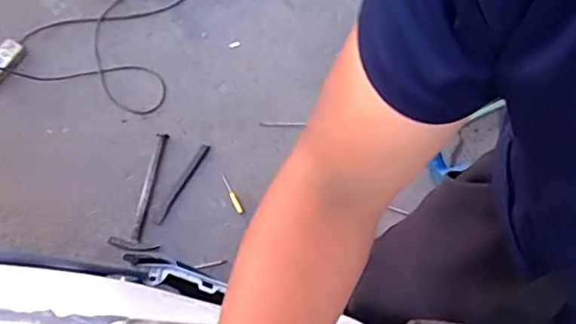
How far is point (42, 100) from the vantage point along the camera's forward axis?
5.221 feet

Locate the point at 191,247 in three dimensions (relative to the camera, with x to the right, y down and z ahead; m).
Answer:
(-0.239, 0.211, 1.410)

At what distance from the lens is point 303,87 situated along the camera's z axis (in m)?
1.585

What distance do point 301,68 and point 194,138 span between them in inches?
14.17

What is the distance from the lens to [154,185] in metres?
1.465

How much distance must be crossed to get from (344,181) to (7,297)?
527 millimetres

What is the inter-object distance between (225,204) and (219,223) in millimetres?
51

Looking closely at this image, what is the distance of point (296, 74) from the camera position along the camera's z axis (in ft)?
5.224

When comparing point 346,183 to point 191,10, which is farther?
point 191,10

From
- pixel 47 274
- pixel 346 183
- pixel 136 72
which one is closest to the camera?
pixel 346 183

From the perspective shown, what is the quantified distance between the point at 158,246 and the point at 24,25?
822 millimetres

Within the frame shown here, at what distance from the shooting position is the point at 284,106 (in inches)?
61.44

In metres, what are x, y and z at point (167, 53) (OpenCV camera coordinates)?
(-0.344, -0.312, 1.636)

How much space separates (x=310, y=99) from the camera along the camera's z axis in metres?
1.571

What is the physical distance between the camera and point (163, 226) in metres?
1.432

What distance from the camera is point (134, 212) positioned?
1.440 metres

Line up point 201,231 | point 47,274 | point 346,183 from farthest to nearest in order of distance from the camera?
point 201,231 > point 47,274 > point 346,183

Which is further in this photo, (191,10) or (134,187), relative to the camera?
(191,10)

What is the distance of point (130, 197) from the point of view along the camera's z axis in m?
1.459

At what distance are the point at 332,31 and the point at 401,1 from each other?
1.411 m

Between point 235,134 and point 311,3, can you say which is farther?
point 311,3

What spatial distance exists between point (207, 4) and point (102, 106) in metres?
0.426

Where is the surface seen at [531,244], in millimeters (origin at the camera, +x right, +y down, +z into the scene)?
(210, 71, 491)
